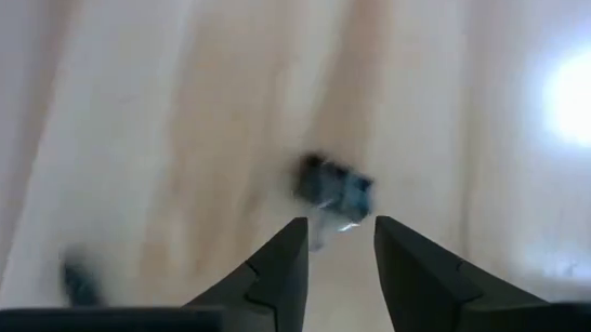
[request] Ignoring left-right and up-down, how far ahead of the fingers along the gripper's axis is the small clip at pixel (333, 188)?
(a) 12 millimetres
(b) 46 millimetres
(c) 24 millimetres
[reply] b
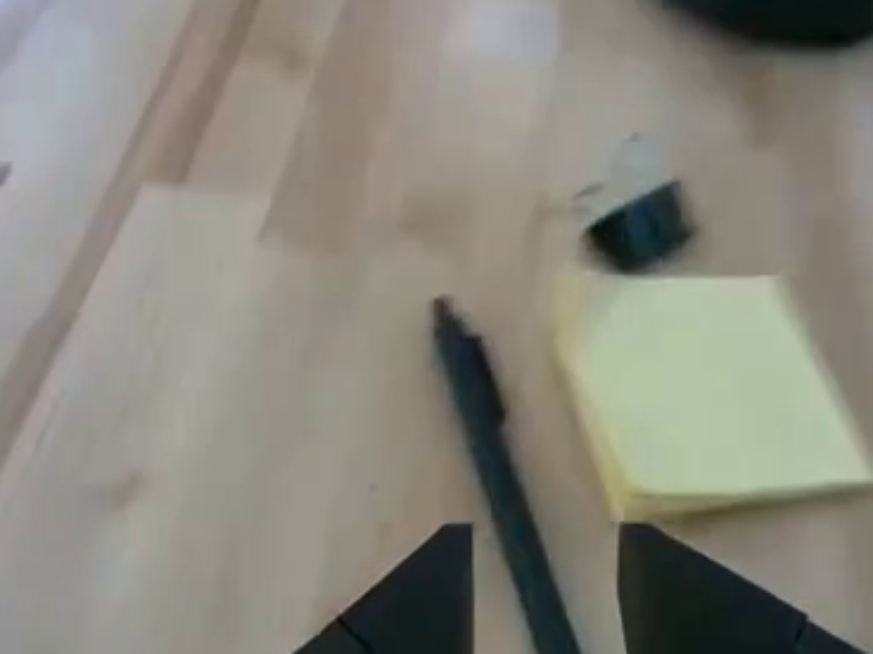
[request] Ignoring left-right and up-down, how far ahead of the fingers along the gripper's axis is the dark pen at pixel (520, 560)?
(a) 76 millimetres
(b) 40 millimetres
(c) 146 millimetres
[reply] a
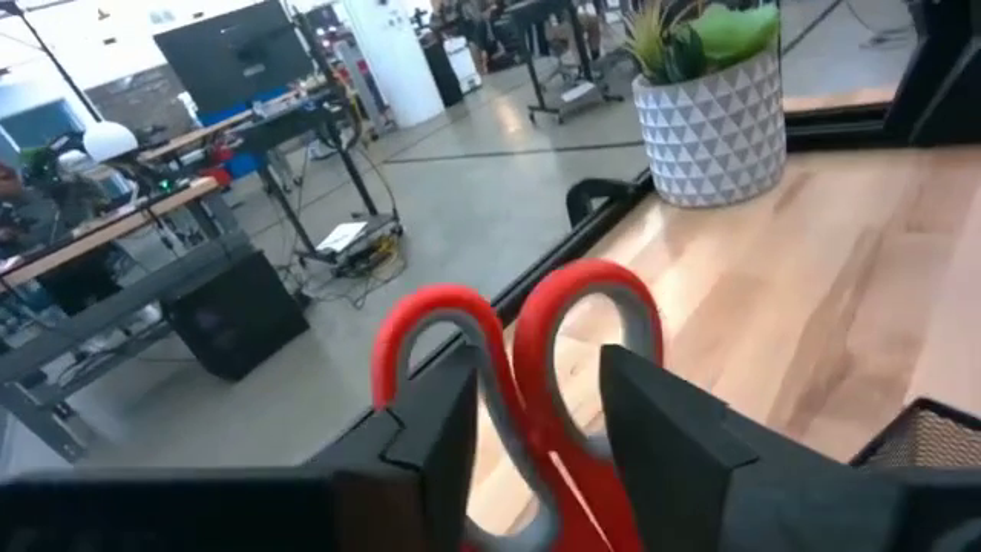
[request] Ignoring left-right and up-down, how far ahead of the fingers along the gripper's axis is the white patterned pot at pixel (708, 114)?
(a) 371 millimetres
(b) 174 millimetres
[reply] a
